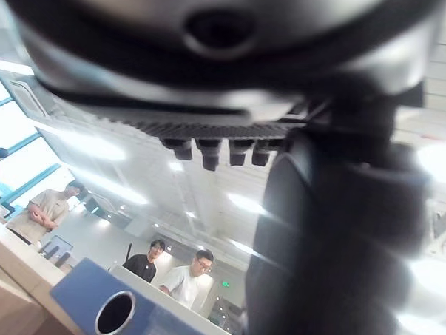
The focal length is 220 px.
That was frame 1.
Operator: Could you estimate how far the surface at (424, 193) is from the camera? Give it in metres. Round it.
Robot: Approximately 0.04 meters.
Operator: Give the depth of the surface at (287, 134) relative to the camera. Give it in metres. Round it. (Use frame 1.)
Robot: Approximately 0.07 meters.
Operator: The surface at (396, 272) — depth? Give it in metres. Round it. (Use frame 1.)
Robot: Approximately 0.05 meters.
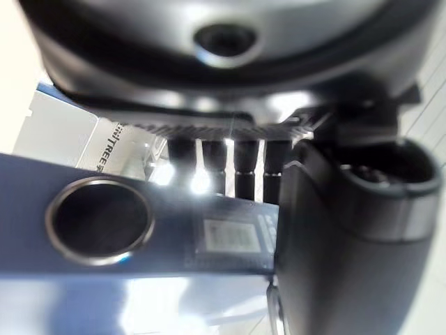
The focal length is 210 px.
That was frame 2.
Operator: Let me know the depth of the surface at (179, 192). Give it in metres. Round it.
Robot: Approximately 0.08 meters.
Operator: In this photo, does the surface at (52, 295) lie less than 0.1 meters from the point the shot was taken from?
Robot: Yes.
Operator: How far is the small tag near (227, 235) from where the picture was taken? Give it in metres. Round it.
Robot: Approximately 0.08 meters.
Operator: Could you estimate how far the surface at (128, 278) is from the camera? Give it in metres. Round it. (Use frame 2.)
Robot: Approximately 0.06 meters.
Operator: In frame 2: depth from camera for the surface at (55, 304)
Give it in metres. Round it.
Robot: Approximately 0.06 meters.
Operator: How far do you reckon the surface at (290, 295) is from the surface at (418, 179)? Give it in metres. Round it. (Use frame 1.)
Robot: Approximately 0.04 meters.
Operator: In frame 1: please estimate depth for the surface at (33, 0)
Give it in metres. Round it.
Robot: Approximately 0.04 meters.
